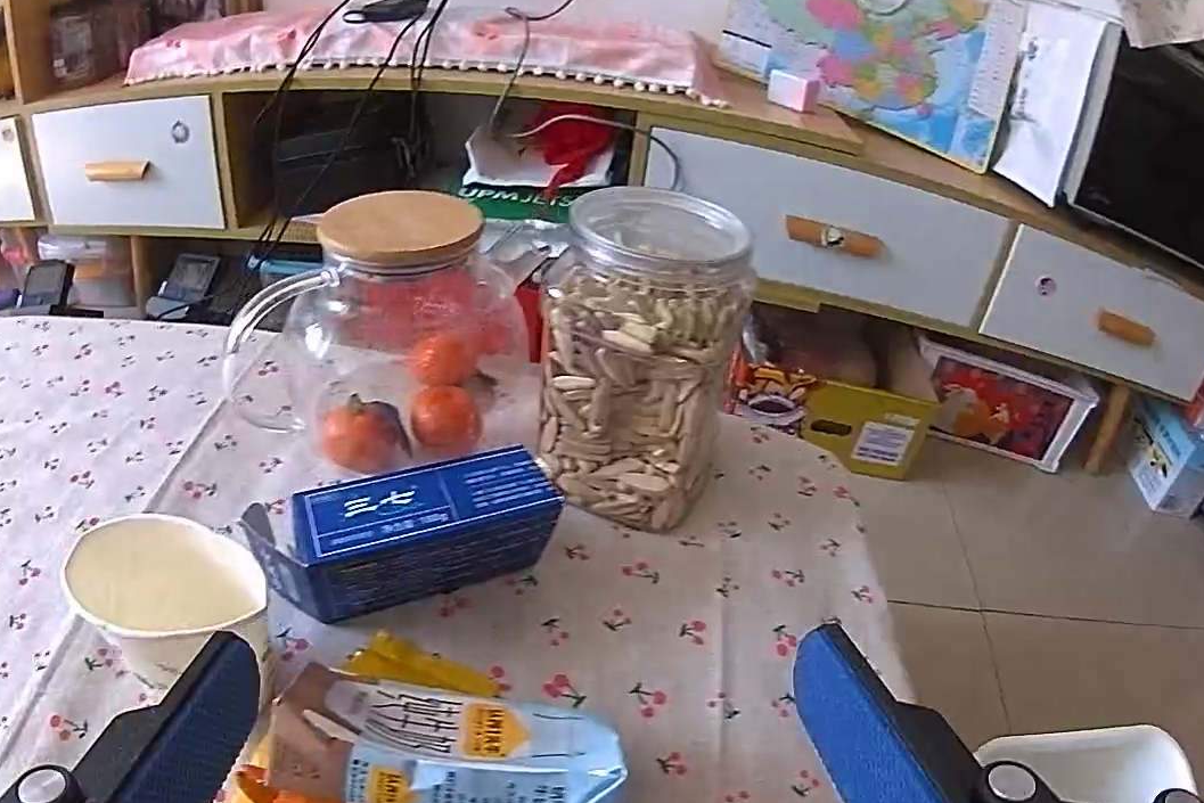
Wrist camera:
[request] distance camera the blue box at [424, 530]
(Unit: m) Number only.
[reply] 0.279
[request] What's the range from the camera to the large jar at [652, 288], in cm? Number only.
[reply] 28.6
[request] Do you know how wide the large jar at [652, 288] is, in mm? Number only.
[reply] 85
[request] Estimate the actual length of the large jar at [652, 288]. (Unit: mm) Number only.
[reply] 166
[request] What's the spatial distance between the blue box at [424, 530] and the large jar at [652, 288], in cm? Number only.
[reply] 13.7
